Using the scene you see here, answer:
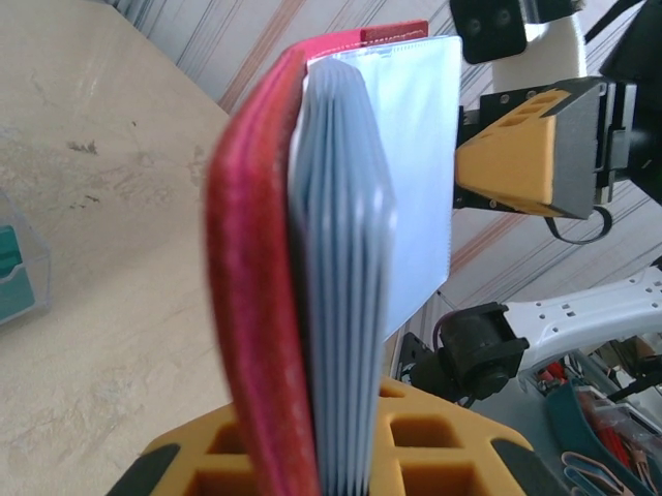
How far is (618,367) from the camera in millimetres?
1235

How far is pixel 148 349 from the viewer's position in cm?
32.3

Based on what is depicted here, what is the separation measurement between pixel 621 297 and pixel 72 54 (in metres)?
0.73

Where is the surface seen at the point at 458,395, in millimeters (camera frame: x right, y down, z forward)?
(150, 171, 457)

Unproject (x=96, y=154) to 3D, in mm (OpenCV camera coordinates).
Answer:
(-246, -97, 427)

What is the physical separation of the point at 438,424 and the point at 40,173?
418 millimetres

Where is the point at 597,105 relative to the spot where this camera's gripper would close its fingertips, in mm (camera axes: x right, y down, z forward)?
(115, -94, 77)

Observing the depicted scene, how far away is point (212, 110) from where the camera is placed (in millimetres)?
674

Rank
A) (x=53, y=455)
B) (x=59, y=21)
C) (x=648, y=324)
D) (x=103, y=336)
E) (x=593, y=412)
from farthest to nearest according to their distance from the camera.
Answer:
(x=593, y=412) > (x=59, y=21) > (x=648, y=324) > (x=103, y=336) > (x=53, y=455)

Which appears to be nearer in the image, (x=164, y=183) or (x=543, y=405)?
(x=164, y=183)

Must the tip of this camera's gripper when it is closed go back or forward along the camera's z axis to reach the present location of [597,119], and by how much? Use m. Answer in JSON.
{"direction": "forward", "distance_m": 0.092}

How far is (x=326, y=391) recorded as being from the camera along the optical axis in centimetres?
5.1

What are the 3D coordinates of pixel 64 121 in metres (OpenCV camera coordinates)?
(-0.281, -0.133, 0.427)

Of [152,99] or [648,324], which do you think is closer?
[648,324]

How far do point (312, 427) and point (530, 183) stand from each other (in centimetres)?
14.5

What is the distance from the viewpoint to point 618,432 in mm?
685

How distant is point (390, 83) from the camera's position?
0.332 ft

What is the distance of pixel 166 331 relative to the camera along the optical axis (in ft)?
1.13

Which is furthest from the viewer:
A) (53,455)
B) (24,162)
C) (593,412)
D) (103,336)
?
(593,412)

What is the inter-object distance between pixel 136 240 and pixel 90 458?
198 millimetres

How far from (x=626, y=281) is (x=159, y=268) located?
1.655 feet

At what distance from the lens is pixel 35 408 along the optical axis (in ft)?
0.81

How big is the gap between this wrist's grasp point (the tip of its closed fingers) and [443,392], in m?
0.42

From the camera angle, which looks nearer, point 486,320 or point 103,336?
point 103,336

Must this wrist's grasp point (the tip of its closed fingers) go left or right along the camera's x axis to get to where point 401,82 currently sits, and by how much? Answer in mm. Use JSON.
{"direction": "right", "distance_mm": 19}

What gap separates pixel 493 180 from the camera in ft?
0.54

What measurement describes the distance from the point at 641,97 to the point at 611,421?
650 millimetres
